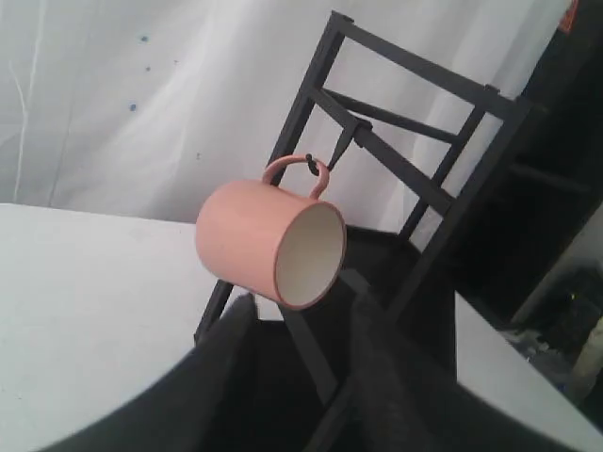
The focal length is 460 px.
| estimated depth of the hook at (312, 161) (inches) | 14 |
| direct distance the hook at (312, 161)–the spot at pixel (44, 403) (inches) | 12 |
| camera-to-spot at pixel (370, 132) distance (inches) | 13 |
| range offset the spot at pixel (16, 415) behind the spot at pixel (170, 386) (inches) | 12 |
| the spot at pixel (370, 132) to the spot at pixel (170, 386) dist (inches) | 11 |
| camera depth of the spot at pixel (146, 201) (inches) | 32 |
| the spot at pixel (399, 267) z distance from camera (inches) | 20 |
